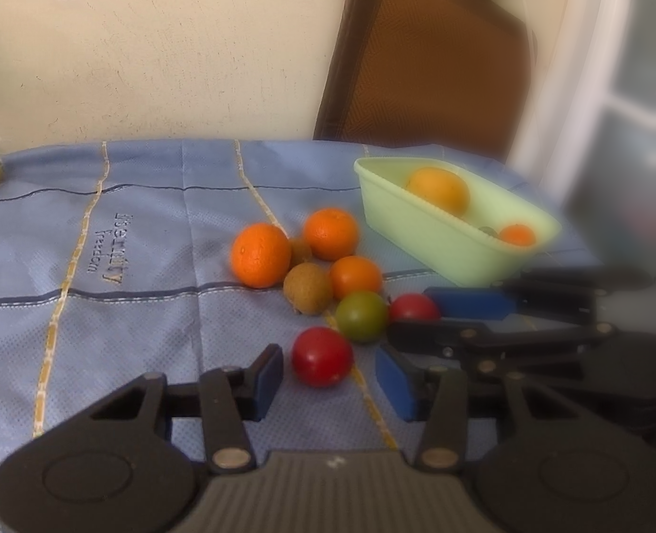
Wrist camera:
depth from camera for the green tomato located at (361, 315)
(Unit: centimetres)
I'd estimate 18.3 cm.
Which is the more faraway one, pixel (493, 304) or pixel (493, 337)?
Pixel (493, 304) is the more distant one.
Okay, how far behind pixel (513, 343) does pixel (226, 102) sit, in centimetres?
About 24.8 cm further away.
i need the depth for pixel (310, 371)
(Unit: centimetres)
Looks like 15.0 cm.
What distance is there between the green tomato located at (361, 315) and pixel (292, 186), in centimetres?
Around 23.2 cm.
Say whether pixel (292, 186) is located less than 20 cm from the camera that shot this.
No.
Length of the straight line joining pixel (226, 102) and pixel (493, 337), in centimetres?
Approximately 38.1 cm.
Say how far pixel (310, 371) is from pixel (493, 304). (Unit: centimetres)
About 10.8 cm, straight-line.
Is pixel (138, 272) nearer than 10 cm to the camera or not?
No.
